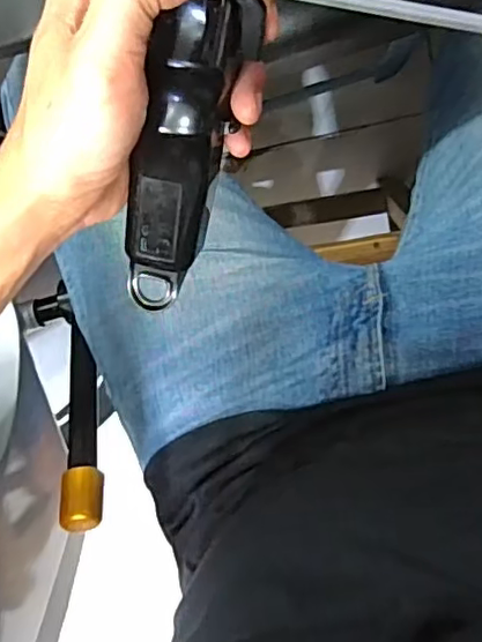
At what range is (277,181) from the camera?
108.8 centimetres

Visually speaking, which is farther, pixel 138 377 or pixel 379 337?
pixel 138 377

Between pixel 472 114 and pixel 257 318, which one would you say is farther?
pixel 472 114

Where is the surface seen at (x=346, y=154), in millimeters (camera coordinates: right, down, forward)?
(179, -285, 1097)

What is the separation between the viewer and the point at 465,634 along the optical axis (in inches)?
11.64

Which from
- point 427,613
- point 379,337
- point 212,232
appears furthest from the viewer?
point 212,232

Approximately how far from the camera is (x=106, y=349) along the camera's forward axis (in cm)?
54.3

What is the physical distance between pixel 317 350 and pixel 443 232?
0.144 m

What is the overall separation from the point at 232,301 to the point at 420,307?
0.140m

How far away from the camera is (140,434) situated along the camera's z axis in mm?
551

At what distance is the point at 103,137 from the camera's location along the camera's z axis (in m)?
0.223

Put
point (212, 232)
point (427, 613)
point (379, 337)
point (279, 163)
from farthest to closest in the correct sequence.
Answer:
point (279, 163) → point (212, 232) → point (379, 337) → point (427, 613)

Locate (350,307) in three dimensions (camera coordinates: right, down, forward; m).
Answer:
(0.083, -0.012, 0.505)

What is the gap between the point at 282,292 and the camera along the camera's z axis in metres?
0.514

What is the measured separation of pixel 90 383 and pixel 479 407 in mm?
313

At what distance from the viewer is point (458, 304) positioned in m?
0.495

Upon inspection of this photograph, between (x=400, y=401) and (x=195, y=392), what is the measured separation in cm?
15.1

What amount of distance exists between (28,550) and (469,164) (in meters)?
0.623

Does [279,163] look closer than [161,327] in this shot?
No

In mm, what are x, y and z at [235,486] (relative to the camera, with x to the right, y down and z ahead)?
(-4, 113, 489)

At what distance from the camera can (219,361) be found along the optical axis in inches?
20.17

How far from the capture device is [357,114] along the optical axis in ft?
3.601

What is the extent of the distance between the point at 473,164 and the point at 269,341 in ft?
0.749
